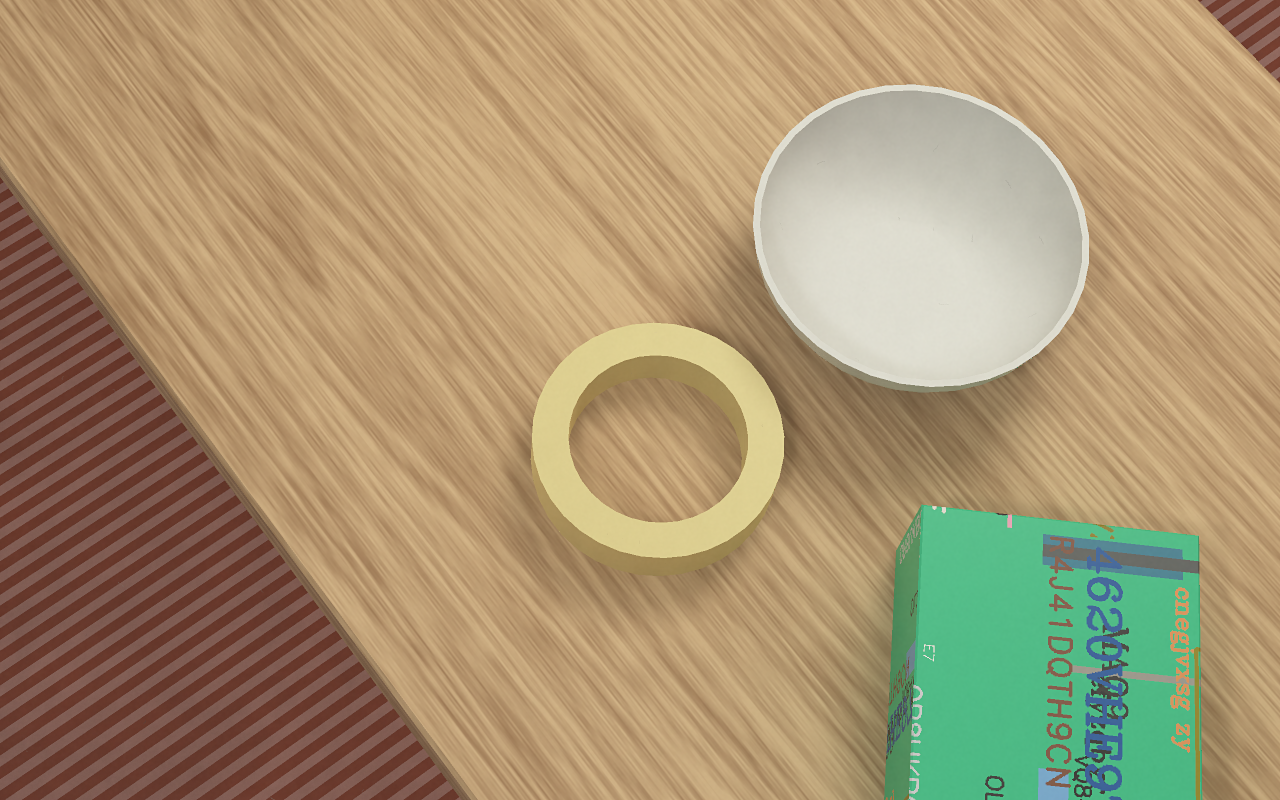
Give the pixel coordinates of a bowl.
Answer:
(920,238)

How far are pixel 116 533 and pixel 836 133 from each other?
763 millimetres

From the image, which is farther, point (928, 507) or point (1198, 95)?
point (1198, 95)

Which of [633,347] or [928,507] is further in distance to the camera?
[633,347]

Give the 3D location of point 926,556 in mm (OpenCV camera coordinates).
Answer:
(114, 62, 836)

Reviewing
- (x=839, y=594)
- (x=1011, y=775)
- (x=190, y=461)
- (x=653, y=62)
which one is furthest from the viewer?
(x=190, y=461)

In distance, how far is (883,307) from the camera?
3.079ft

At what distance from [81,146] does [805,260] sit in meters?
0.330

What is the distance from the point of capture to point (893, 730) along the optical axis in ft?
2.792

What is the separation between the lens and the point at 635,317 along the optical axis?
933 millimetres

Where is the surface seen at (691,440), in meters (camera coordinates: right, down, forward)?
(0.022, 0.018, 0.912)

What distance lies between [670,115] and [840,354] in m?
0.164

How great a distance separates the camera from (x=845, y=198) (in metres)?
0.954

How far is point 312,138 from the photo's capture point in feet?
3.140

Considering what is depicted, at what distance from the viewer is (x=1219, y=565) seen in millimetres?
906

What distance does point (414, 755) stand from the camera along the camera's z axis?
145.8 cm

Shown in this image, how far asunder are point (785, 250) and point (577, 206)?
0.098 m

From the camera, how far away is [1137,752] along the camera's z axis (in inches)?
31.89
